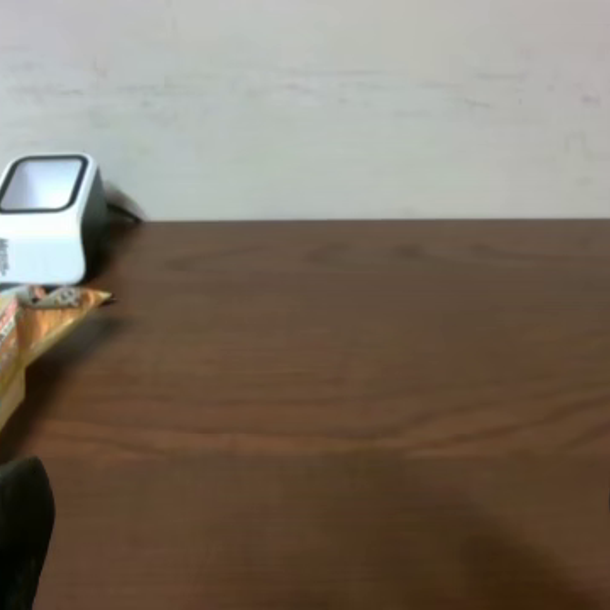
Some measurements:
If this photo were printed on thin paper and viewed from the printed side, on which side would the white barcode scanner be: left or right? Left
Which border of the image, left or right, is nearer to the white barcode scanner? Left
